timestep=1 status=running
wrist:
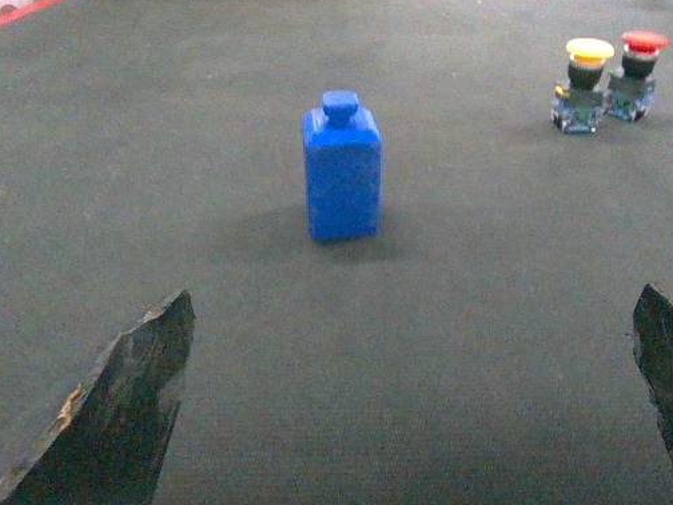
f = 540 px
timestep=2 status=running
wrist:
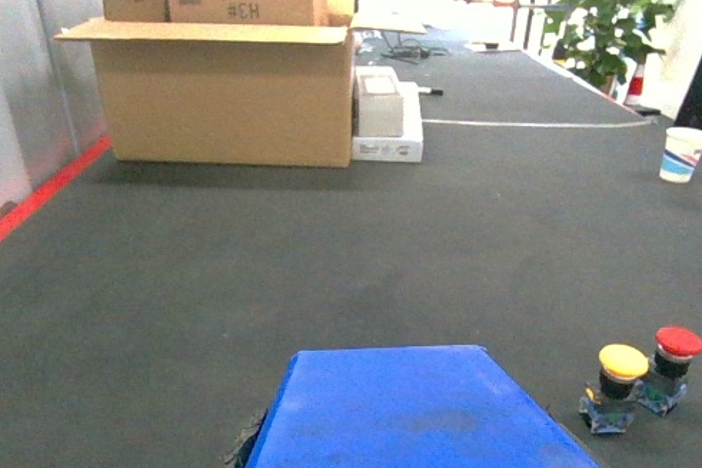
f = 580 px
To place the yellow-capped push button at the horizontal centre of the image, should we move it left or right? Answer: left
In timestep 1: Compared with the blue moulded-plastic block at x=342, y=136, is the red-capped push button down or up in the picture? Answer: up
